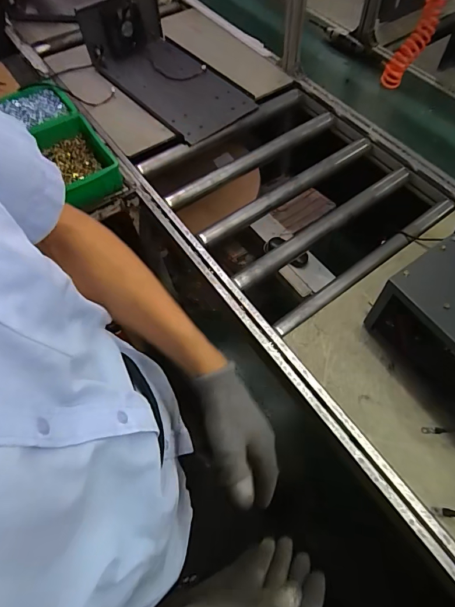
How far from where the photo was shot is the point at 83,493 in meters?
0.290

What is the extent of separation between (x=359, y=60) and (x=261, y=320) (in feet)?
3.394

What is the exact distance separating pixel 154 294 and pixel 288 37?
1091mm

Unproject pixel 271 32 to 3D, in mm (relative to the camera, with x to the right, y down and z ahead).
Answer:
(162, -980, 1277)

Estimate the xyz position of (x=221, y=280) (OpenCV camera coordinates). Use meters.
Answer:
(-0.010, -0.055, 0.820)

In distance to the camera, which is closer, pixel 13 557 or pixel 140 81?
pixel 13 557

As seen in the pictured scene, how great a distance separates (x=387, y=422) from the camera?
0.665 m

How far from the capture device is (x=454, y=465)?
62.4 cm

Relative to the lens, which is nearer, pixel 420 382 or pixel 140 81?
pixel 420 382

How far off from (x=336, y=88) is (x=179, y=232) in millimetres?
773

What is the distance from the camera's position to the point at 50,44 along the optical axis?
1.269m

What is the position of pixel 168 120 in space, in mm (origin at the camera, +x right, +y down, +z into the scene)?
(-167, -528, 1059)

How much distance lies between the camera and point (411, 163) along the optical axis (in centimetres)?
98.2

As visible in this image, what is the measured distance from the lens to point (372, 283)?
79.3 cm

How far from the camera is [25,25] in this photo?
1.297 m

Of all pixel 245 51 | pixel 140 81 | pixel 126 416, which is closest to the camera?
pixel 126 416

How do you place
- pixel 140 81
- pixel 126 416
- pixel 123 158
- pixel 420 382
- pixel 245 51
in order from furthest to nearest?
pixel 245 51 > pixel 140 81 > pixel 123 158 > pixel 420 382 > pixel 126 416

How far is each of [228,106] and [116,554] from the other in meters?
1.102

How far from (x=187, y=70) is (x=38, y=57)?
0.483 m

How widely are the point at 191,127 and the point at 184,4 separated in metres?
0.711

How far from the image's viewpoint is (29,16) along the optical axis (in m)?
1.303

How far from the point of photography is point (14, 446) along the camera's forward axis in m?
0.235

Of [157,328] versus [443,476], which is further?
[443,476]
